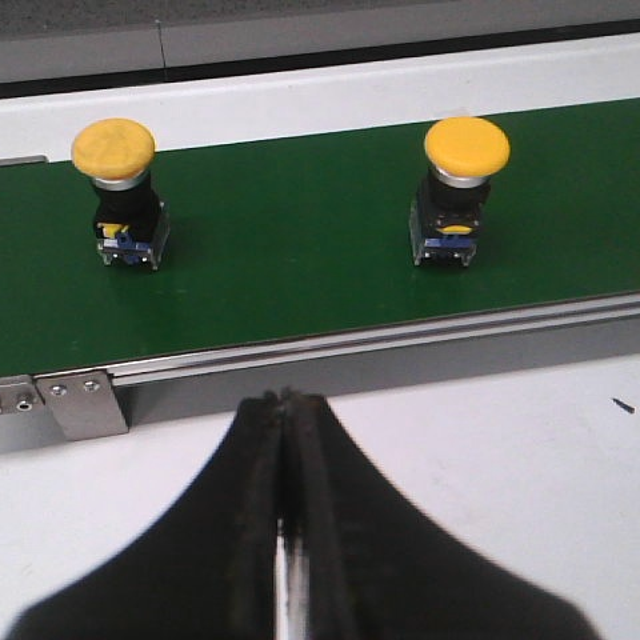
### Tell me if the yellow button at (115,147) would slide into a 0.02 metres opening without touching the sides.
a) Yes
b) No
b) No

